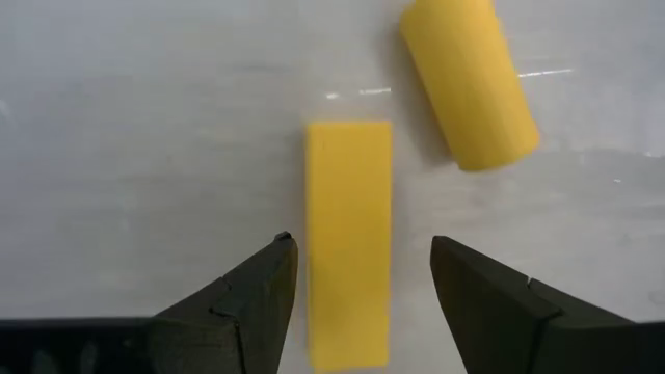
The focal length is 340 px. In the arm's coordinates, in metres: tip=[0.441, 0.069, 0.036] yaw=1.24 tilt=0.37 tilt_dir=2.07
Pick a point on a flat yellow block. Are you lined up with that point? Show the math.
Flat yellow block: at (348, 249)
Spot straight below the gripper: (365, 247)
Gap right in the image: about -0.005 m
Gap up in the image: about -0.001 m
Image right, in the arm's axes = (cos(yaw), sin(yaw)) = (cos(1.24), sin(1.24)) = (0.325, 0.946)
Image up, in the arm's axes = (-sin(yaw), cos(yaw)) = (-0.946, 0.325)
Move = gap right * image right + gap up * image up = -0.005 * (0.325, 0.946) + (-0.001) * (-0.946, 0.325) = (-0.001, -0.005) m
Target = tip + move = (0.441, 0.069) + (-0.001, -0.005) = (0.440, 0.064) m
Length of the move = sqrt((-0.001)^2 + (-0.005)^2) = 0.005 m
Lined up (within 0.02 m)? 0.005 < 0.02, so yes
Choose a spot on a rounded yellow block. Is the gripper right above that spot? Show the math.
Rounded yellow block: at (470, 81)
Spot straight below the gripper: (365, 247)
Gap right in the image: about 0.031 m
Gap up in the image: about 0.053 m
Image right, in the arm's axes = (cos(yaw), sin(yaw)) = (cos(1.24), sin(1.24)) = (0.325, 0.946)
Image up, in the arm's axes = (-sin(yaw), cos(yaw)) = (-0.946, 0.325)
Move = gap right * image right + gap up * image up = 0.031 * (0.325, 0.946) + 0.053 * (-0.946, 0.325) = (-0.040, 0.047) m
Target = tip + move = (0.441, 0.069) + (-0.040, 0.047) = (0.401, 0.116) m
Length of the move = sqrt((-0.040)^2 + 0.047^2) = 0.062 m
Lined up (within 0.02 m)? 0.062 >= 0.02, so no
